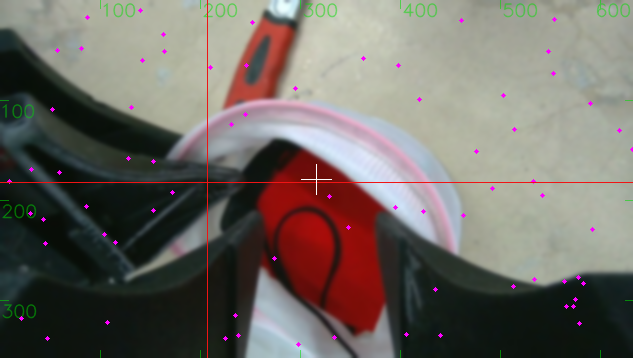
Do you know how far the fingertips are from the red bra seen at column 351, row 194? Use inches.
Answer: 3.0
